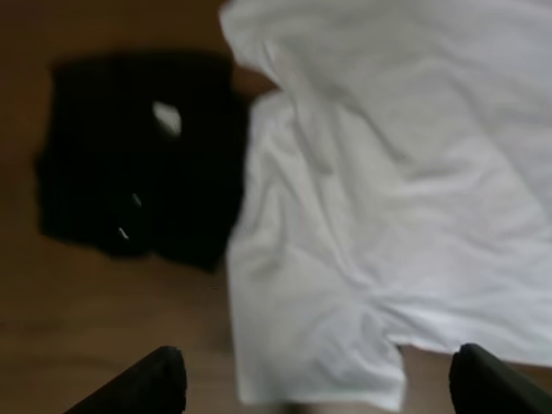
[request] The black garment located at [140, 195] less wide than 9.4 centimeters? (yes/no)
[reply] no
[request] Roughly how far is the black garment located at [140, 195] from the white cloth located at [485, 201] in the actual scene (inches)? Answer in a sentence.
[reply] The Euclidean distance from the black garment located at [140, 195] to the white cloth located at [485, 201] measures 13.8 inches.
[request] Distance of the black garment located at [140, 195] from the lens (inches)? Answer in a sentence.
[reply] The black garment located at [140, 195] appears at a camera distance of 15.8 inches.
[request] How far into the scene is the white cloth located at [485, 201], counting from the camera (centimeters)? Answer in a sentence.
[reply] The white cloth located at [485, 201] is at a depth of 44.2 centimeters.
